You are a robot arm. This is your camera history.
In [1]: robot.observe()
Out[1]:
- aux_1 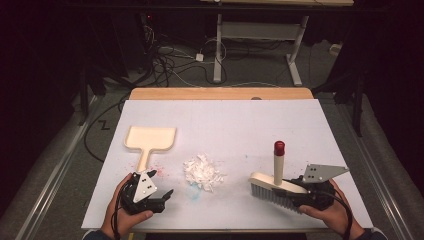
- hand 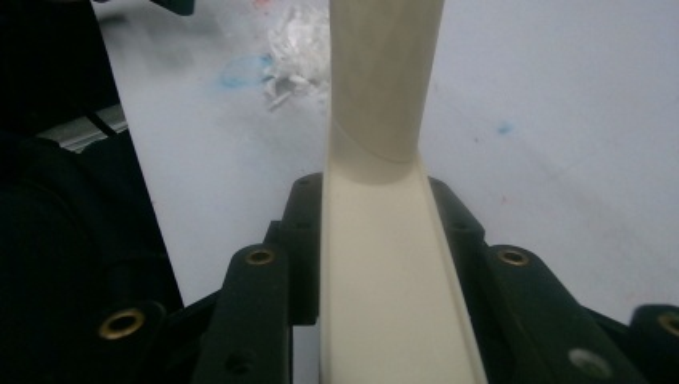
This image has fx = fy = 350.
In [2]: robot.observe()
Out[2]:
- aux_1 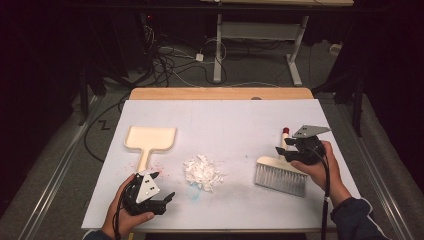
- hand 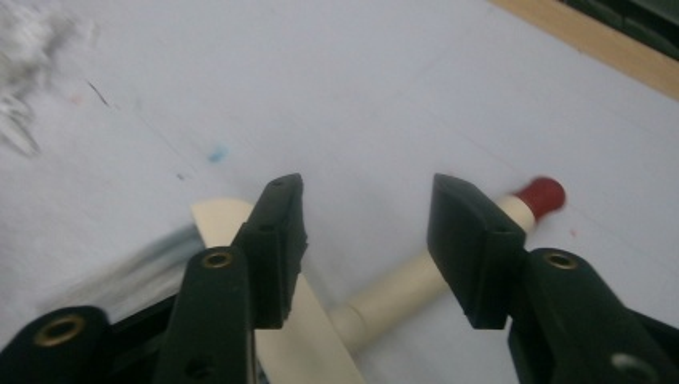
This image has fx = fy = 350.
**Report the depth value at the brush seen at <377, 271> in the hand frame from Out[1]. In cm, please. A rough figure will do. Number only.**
7

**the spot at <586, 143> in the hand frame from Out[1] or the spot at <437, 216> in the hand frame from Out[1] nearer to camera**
spot at <437, 216> in the hand frame from Out[1]

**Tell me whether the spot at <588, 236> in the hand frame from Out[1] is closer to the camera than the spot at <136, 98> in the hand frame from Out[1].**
Yes.

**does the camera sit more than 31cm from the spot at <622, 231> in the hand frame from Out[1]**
No.

